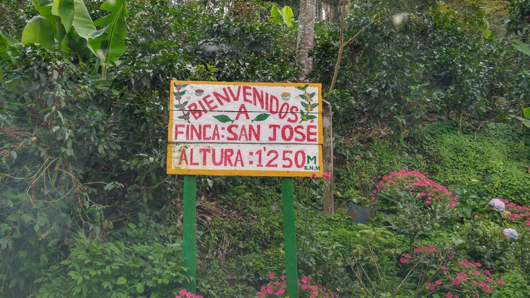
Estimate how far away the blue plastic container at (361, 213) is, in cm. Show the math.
Opposite edges: (348, 205), (375, 212)
True span: about 30.8 cm
Span in pixels = sqrt((375 - 348)^2 + (212 - 205)^2) = 28 px
Focal length: about 450 px
Depth = focal length * true span / span in pixels = 450 * 30.8 / 28 = 495.0 cm
